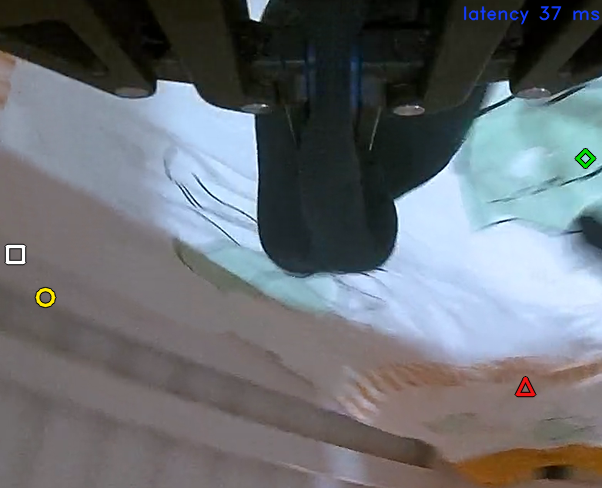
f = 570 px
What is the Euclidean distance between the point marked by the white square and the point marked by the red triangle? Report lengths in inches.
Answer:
I'd say 33.7 in.
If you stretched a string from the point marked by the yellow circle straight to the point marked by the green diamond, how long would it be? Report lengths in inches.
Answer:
32.7 in or so.
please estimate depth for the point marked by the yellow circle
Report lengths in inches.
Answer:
35.1 in.
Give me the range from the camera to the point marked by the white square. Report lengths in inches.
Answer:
Depth: 32.2 in.
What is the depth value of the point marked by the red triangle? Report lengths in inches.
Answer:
The camera is 35.1 in from the point marked by the red triangle.
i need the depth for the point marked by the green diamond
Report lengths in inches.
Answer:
Roughly 15.0 in.
